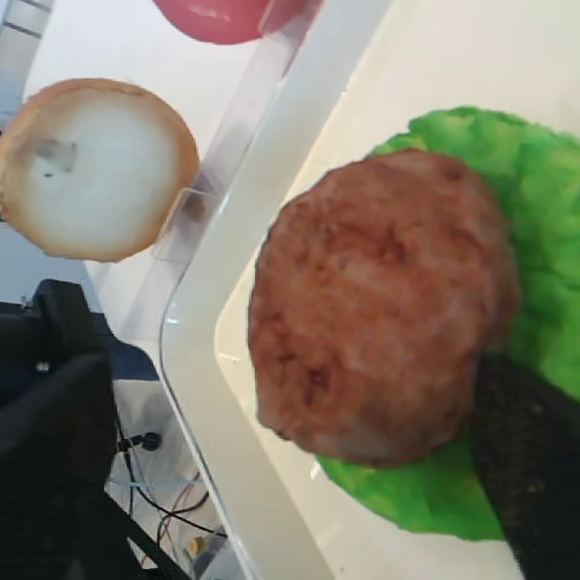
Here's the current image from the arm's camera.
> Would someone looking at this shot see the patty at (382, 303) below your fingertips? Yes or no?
no
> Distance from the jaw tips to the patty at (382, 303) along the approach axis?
19 millimeters
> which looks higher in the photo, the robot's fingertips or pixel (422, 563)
the robot's fingertips
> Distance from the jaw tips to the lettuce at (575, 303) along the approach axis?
23 millimeters
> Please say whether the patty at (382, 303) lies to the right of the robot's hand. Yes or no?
yes
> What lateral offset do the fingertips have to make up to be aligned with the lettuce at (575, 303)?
67 millimeters to the right
